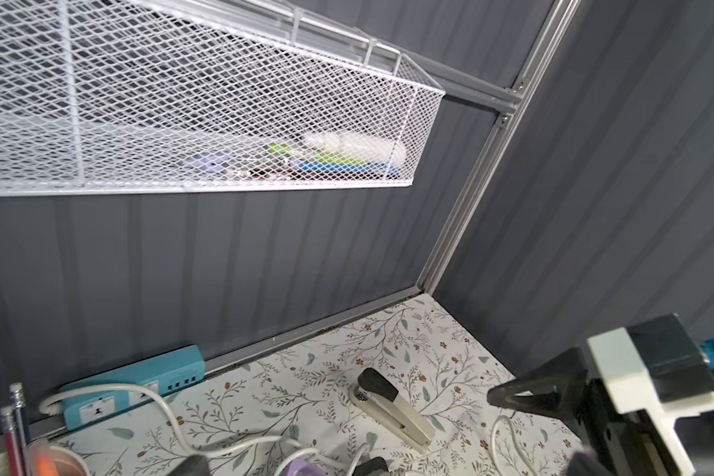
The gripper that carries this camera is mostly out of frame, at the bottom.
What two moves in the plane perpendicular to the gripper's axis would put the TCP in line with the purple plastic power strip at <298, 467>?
Move 0.102 meters to the left and 0.299 meters down.
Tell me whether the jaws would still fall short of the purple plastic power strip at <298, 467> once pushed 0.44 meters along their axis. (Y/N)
N.
